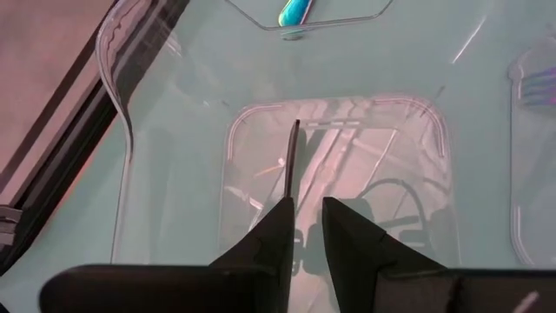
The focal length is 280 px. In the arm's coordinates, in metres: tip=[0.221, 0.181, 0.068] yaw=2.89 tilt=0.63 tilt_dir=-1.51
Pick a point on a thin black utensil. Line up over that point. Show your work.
Thin black utensil: at (291, 161)
Going straight down, the gripper lands at: (322, 216)
Error right in the picture ≈ -0.020 m
Error up in the picture ≈ 0.037 m
Picture right, in the arm's axes = (cos(yaw), sin(yaw)) = (cos(2.89), sin(2.89)) = (-0.969, 0.249)
Picture up, in the arm's axes = (-sin(yaw), cos(yaw)) = (-0.249, -0.969)
Move = error right × picture right + error up × picture up = -0.020 × (-0.969, 0.249) + 0.037 × (-0.249, -0.969) = (0.010, -0.041) m
Goal = tip + move = (0.221, 0.181) + (0.010, -0.041) = (0.231, 0.140) m
Length of the move = √(0.010² + (-0.041)²) = 0.042 m
Already lined up (within 0.02 m)? 0.042 ≥ 0.02, so no
